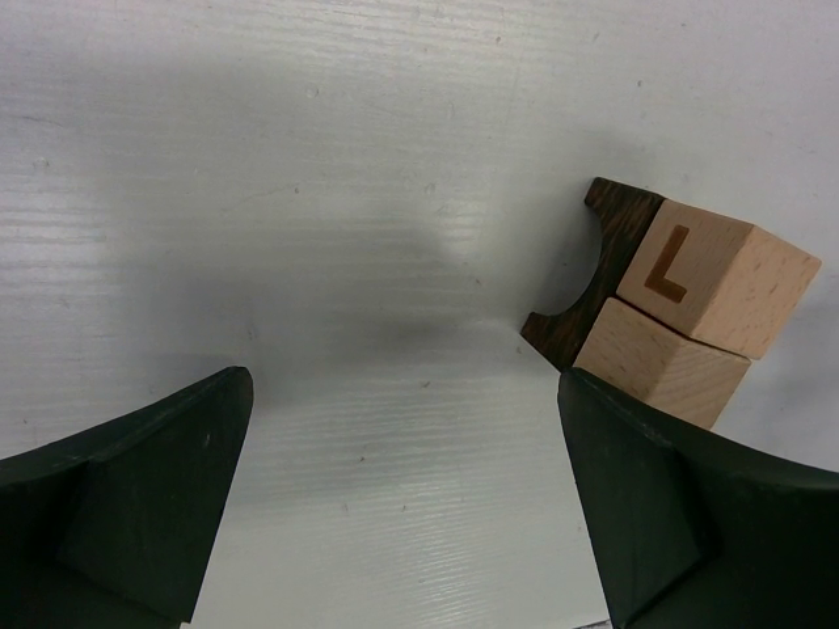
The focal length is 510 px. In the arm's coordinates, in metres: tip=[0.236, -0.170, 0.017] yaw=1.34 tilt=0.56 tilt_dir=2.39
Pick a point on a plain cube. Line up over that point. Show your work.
Plain cube: at (656, 367)
Spot straight below the gripper: (381, 368)
Error right in the picture: about 0.059 m
Error up in the picture: about 0.018 m
Picture right, in the arm's axes = (cos(yaw), sin(yaw)) = (cos(1.34), sin(1.34)) = (0.229, 0.973)
Picture up, in the arm's axes = (-sin(yaw), cos(yaw)) = (-0.973, 0.229)
Move = error right * picture right + error up * picture up = 0.059 * (0.229, 0.973) + 0.018 * (-0.973, 0.229) = (-0.004, 0.062) m
Target = tip + move = (0.236, -0.170) + (-0.004, 0.062) = (0.232, -0.108) m
Length of the move = sqrt((-0.004)^2 + 0.062^2) = 0.062 m
Already lined up (within 0.02 m)? 0.062 >= 0.02, so no
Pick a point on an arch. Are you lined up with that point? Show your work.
Arch: at (608, 273)
Spot straight below the gripper: (381, 368)
Error right in the picture: about 0.064 m
Error up in the picture: about 0.035 m
Picture right, in the arm's axes = (cos(yaw), sin(yaw)) = (cos(1.34), sin(1.34)) = (0.229, 0.973)
Picture up, in the arm's axes = (-sin(yaw), cos(yaw)) = (-0.973, 0.229)
Move = error right * picture right + error up * picture up = 0.064 * (0.229, 0.973) + 0.035 * (-0.973, 0.229) = (-0.019, 0.070) m
Target = tip + move = (0.236, -0.170) + (-0.019, 0.070) = (0.217, -0.100) m
Length of the move = sqrt((-0.019)^2 + 0.070^2) = 0.073 m
Lined up (within 0.02 m)? 0.073 >= 0.02, so no
